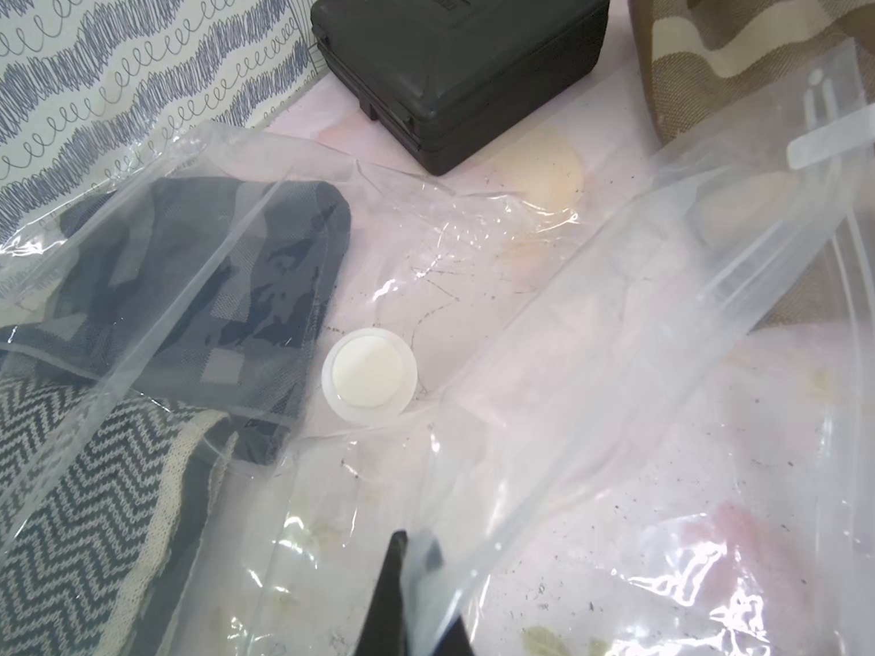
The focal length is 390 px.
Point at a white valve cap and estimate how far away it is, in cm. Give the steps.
Pixel: (369, 376)
Endpoints: (320, 377), (417, 377)
Apparent size = 417 - 320 = 97 px
Physical size ~ 7.0 cm
Depth = focal length * physical size / apparent size = 390 * 7.0 / 97 = 28.1 cm
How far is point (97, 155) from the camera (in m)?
0.38
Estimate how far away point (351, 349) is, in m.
0.28
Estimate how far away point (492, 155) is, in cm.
34.1
